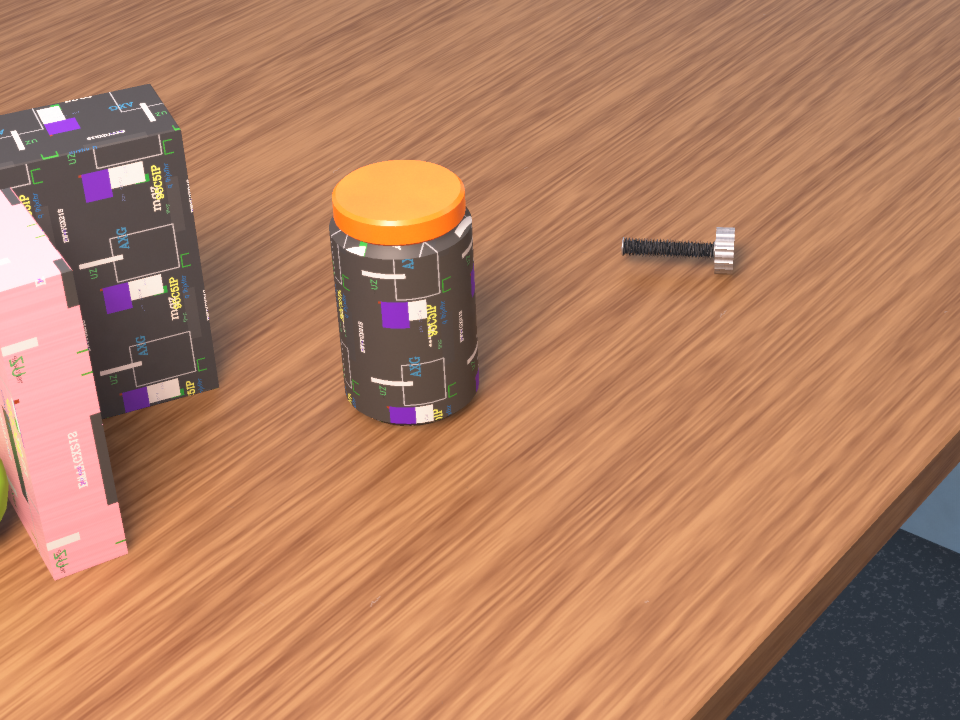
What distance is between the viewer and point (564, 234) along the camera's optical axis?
1.129 m

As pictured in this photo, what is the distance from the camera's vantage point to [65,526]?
2.807ft

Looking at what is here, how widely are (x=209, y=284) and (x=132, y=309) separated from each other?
146 millimetres

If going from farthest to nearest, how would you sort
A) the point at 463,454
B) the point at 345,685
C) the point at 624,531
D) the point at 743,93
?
the point at 743,93 > the point at 463,454 > the point at 624,531 > the point at 345,685

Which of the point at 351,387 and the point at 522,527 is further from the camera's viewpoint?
the point at 351,387

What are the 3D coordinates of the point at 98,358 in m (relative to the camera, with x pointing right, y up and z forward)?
(-0.208, 0.001, 0.958)

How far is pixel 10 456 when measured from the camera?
0.869 metres

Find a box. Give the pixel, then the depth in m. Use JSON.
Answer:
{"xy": [120, 238], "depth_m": 0.926}

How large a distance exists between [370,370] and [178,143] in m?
0.157

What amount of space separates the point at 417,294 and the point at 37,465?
0.212 metres

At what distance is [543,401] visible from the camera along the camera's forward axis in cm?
97.9

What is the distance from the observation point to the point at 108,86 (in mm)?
1337

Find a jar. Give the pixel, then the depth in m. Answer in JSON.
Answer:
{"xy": [405, 291], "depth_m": 0.908}

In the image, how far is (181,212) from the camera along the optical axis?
0.933m

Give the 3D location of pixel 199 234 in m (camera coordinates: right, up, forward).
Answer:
(-0.183, 0.082, 1.146)

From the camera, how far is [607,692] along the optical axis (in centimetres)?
79.3

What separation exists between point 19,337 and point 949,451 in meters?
0.489

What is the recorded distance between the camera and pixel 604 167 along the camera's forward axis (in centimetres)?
120.2

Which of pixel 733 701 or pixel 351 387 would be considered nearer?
pixel 733 701
